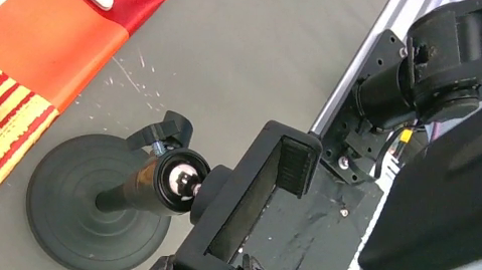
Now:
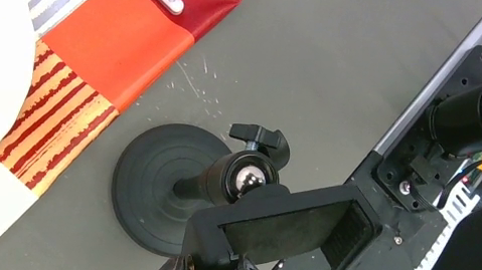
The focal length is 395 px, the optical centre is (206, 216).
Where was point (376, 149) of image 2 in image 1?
[313, 129]
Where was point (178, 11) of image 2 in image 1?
[108, 6]
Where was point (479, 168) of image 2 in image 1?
[402, 139]
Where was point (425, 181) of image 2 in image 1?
[360, 154]
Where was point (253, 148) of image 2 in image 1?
moved
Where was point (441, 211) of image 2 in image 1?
[377, 181]
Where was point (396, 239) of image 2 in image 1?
[343, 211]
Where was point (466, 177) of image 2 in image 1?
[393, 148]
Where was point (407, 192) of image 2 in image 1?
[346, 166]
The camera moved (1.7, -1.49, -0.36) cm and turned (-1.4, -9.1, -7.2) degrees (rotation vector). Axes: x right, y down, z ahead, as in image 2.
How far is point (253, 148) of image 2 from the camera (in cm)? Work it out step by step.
Same point in image 1: it moved, so can't triangulate
Depth by eye ≈ 17.9 cm
